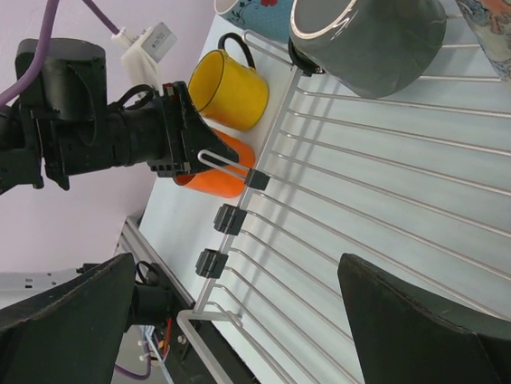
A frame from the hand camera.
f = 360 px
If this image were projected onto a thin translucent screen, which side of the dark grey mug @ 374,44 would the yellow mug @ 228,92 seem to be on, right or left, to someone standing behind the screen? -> right
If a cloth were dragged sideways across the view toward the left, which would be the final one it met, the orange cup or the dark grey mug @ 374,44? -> the orange cup
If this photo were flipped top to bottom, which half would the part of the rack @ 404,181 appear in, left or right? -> right
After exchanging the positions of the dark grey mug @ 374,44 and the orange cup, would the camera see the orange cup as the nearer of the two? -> yes
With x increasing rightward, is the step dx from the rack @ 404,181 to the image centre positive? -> no
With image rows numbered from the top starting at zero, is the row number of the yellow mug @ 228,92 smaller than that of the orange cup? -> yes
